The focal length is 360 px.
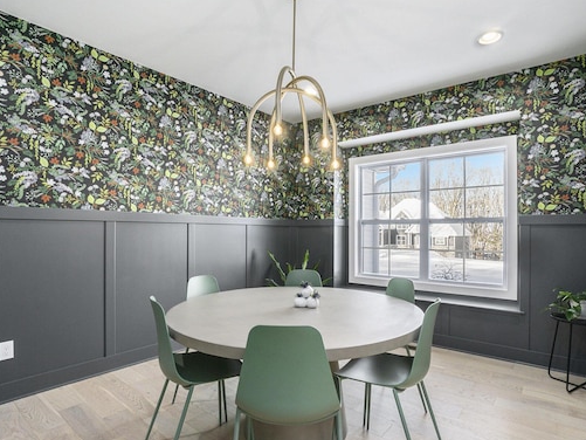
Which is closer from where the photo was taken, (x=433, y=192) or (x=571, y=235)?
(x=571, y=235)

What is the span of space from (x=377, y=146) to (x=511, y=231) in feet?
5.80

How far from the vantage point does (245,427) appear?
6.87 feet

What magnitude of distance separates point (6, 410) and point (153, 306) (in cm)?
160

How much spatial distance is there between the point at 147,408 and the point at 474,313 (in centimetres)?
293

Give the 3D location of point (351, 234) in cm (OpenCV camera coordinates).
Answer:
(75, 19, 453)

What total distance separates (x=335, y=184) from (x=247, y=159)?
239 cm

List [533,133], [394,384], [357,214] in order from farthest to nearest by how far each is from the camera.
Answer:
1. [357,214]
2. [533,133]
3. [394,384]

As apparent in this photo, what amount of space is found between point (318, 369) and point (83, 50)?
3.06 meters

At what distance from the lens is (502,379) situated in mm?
2787

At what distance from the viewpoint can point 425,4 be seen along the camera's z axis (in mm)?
2322

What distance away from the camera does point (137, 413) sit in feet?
7.56

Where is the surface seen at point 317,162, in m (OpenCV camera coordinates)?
(0.32, -0.75, 4.64)

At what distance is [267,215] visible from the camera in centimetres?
457

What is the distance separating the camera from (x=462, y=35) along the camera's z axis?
268 cm

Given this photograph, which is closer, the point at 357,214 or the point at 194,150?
the point at 194,150

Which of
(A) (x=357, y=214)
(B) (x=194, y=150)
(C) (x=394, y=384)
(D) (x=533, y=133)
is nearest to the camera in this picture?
(C) (x=394, y=384)

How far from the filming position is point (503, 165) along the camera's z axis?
11.6 feet

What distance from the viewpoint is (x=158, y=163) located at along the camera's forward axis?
135 inches

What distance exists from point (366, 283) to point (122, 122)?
3.14 metres

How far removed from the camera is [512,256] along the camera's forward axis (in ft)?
11.0

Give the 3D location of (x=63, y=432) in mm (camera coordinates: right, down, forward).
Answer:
(-1340, 1243, 2095)
